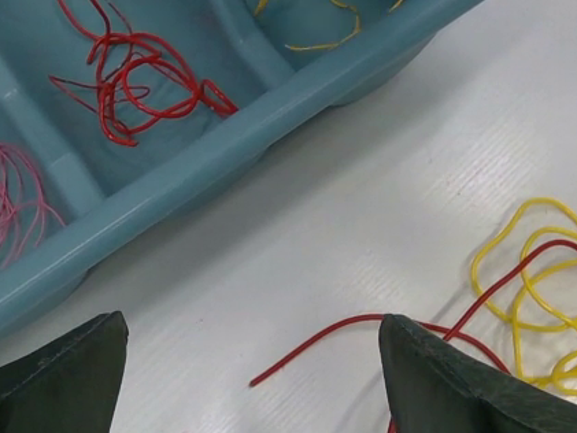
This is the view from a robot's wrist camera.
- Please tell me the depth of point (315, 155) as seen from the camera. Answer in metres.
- 0.331 metres
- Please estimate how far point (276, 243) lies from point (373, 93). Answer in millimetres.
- 115 millimetres
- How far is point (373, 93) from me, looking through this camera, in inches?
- 13.6 inches
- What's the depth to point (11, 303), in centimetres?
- 21.5 centimetres
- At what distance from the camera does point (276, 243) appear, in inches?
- 12.3 inches
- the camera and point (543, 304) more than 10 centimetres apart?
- yes
